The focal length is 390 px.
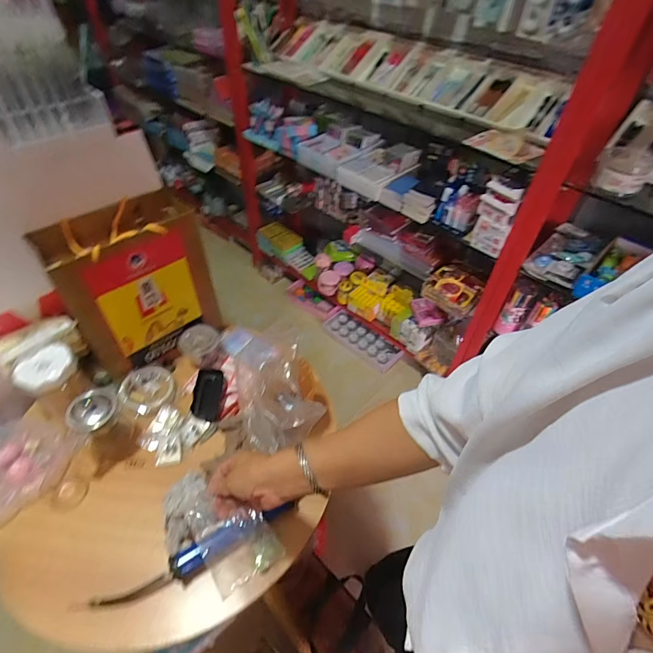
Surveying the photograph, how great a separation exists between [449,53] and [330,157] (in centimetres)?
46.5

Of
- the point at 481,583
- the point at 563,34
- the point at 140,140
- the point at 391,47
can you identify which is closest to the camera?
the point at 481,583

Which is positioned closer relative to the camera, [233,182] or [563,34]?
[563,34]

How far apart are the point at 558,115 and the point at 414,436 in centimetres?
107.5

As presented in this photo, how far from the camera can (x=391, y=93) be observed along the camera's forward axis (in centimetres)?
123.8

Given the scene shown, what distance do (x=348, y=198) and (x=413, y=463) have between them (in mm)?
1265

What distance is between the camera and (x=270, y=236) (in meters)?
1.77

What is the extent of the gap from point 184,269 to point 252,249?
142.8cm

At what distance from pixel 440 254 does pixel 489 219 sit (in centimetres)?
33.0

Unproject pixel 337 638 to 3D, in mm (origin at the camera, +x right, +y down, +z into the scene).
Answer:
(25, 746, 933)

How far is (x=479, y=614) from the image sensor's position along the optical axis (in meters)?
0.23

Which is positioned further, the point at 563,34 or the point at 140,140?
the point at 563,34

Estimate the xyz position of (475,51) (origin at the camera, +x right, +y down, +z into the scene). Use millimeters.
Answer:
(432, -795, 1129)

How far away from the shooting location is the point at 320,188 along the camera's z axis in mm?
1549

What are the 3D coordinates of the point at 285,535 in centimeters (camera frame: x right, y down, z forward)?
(-6.2, 31.5, 58.8)

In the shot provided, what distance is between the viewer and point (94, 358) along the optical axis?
717 mm

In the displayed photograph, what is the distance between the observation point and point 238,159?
170.5 centimetres

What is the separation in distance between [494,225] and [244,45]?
1053 mm

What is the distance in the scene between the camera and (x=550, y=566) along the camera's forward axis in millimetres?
202

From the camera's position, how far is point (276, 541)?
58.0 centimetres

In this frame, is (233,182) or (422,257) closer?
(422,257)

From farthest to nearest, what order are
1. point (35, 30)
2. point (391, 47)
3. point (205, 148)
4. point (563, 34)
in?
point (205, 148), point (391, 47), point (563, 34), point (35, 30)

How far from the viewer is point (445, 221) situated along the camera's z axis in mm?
1147
